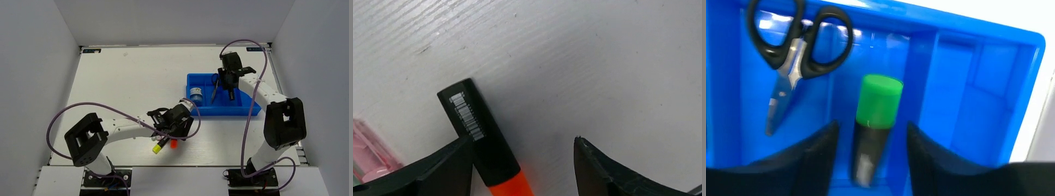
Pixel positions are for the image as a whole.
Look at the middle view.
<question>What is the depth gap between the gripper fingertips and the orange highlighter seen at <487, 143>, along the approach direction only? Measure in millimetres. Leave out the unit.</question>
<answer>11</answer>
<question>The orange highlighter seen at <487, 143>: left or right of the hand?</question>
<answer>left</answer>
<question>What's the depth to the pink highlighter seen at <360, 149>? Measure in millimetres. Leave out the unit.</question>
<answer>164</answer>
